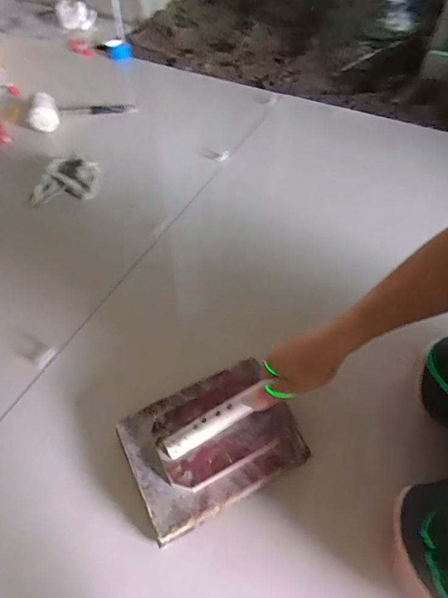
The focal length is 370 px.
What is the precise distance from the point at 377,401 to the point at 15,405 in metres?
0.549

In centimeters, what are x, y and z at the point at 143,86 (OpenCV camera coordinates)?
(-29.9, -78.7, 138.6)

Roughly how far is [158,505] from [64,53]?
1.531 metres

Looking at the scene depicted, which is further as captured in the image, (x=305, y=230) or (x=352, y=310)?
(x=305, y=230)

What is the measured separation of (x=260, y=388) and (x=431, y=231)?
2.857 ft

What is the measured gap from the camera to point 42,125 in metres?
0.987

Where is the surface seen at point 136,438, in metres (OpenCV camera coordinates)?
(-0.114, 0.182, 0.489)

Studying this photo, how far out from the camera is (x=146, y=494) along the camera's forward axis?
0.449m

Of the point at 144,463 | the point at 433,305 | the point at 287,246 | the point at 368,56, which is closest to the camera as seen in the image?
the point at 433,305

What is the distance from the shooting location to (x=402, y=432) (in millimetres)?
566

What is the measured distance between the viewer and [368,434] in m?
0.583

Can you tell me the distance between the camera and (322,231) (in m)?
1.034

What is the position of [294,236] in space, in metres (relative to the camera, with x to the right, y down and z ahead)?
(0.191, -0.169, 1.014)

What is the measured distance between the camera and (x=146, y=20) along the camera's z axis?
1.536 meters

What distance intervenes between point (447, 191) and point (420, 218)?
103mm

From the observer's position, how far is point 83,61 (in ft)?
4.457

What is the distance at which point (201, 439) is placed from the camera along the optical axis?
465mm

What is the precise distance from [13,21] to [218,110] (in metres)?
0.928

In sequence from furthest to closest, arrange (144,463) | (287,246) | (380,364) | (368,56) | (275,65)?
(368,56), (275,65), (287,246), (380,364), (144,463)

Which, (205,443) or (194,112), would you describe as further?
(194,112)

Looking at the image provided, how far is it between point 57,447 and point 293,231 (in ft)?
2.459

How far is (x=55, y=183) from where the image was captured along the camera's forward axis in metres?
0.823

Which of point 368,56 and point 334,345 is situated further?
point 368,56
